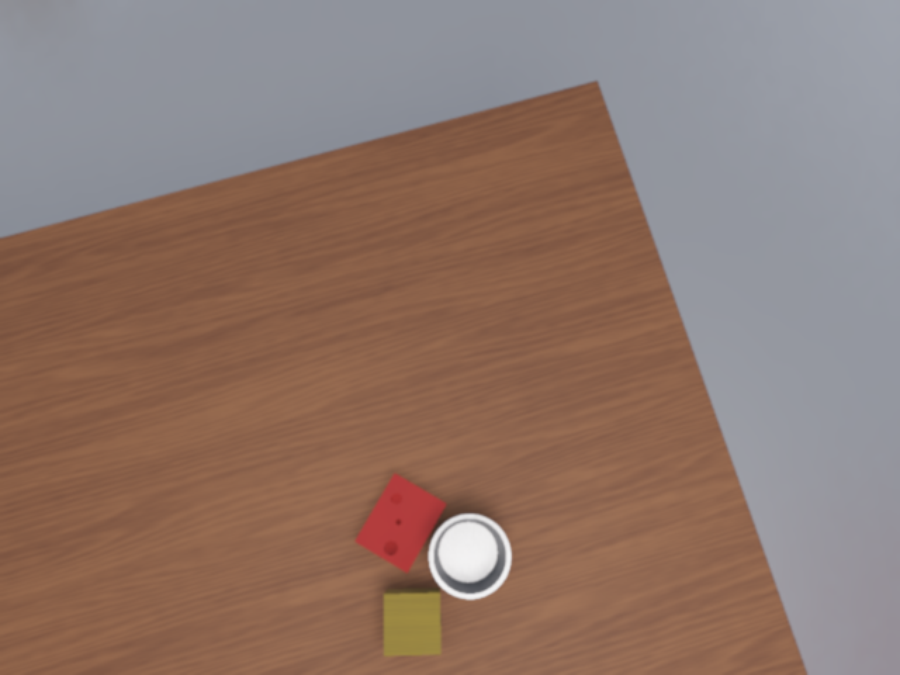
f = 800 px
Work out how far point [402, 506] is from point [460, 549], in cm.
9.6
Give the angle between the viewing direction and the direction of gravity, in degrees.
11
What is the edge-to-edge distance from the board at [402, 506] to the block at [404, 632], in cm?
2.1
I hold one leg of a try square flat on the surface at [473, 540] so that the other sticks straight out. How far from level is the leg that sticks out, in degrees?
90
